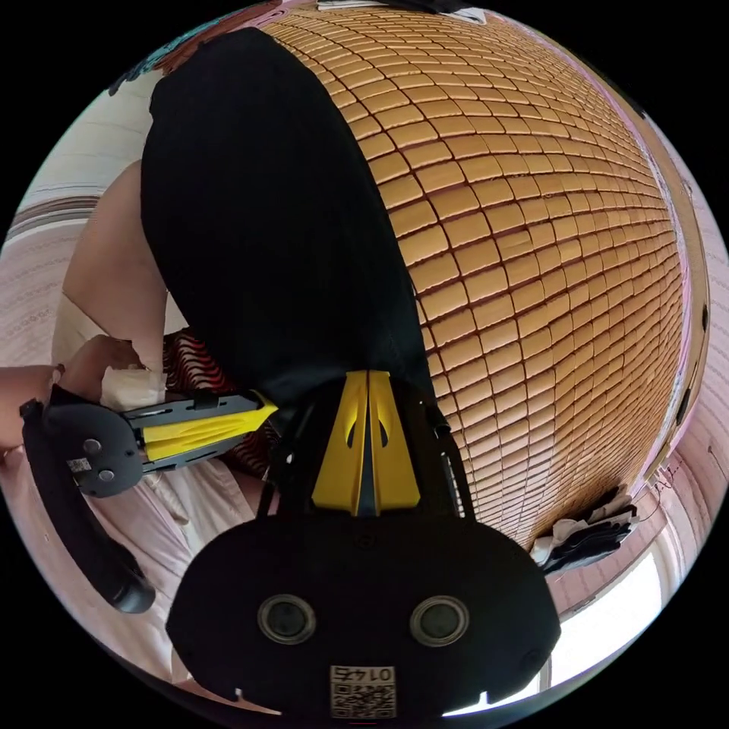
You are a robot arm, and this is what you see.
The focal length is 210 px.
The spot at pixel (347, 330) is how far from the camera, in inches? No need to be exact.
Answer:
around 7 in
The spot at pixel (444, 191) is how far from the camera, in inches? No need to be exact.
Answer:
around 5 in
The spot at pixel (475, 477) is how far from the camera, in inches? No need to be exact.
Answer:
around 10 in
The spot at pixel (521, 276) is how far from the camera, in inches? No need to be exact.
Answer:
around 6 in
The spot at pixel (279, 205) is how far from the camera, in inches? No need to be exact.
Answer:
around 5 in
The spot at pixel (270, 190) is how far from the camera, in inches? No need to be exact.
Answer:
around 5 in
